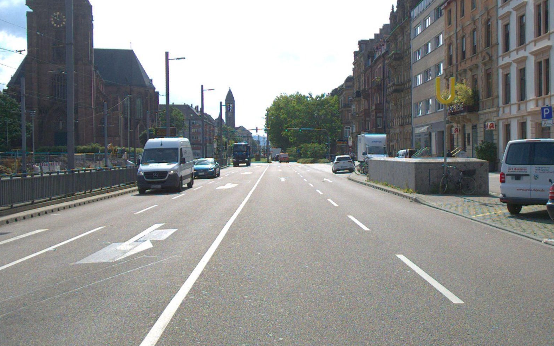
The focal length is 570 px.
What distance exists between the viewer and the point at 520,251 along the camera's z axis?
940 cm

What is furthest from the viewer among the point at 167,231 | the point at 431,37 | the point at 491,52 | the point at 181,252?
the point at 431,37

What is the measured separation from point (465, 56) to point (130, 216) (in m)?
39.5

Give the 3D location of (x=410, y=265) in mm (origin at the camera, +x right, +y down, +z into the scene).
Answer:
(1939, 1282, 8204)

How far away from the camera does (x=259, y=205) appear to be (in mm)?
18590

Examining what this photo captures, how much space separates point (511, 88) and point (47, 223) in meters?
33.6

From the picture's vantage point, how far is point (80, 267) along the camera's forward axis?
8.78 m

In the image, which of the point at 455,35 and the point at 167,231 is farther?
the point at 455,35

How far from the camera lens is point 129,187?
2956 cm

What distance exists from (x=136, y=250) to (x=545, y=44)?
1249 inches

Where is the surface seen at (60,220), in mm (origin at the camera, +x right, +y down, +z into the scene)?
(-6036, 1270, 16258)

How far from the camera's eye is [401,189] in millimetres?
24637

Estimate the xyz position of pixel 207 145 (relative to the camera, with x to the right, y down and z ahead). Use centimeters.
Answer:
(-785, -297, 6461)

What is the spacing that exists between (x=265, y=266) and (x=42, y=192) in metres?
13.3

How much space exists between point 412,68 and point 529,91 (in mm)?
32255

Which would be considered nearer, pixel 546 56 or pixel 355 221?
pixel 355 221

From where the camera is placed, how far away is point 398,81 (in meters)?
75.4

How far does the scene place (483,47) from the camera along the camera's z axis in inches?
1752

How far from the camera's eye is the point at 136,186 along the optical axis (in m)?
31.1

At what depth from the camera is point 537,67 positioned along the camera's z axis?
35.0m

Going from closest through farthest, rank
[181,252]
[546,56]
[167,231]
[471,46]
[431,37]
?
[181,252] < [167,231] < [546,56] < [471,46] < [431,37]

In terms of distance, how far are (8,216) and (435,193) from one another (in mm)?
15427

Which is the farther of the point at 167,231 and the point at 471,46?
the point at 471,46
